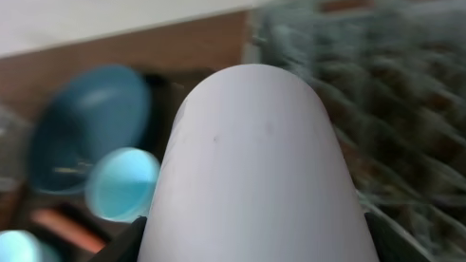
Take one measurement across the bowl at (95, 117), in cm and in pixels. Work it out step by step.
Real size ≈ 20.1 cm
Edge pixels: (29, 174), (143, 80)
Size in pixels = √((143 - 29)² + (174 - 80)²) = 148 px
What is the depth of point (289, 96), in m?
0.11
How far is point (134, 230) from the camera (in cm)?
8.9
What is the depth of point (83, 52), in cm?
58.8
